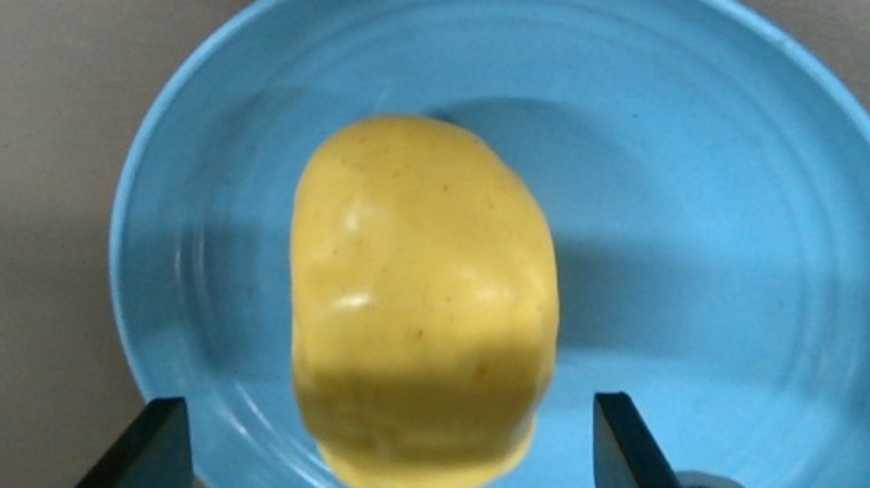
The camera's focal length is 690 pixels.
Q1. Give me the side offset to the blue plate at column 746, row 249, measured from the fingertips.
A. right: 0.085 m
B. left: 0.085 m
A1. A

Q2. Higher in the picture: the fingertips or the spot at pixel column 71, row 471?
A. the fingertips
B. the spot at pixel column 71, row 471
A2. A

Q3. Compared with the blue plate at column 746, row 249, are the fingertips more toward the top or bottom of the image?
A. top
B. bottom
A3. B

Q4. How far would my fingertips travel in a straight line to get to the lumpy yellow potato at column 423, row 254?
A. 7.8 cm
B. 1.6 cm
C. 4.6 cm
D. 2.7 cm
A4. C

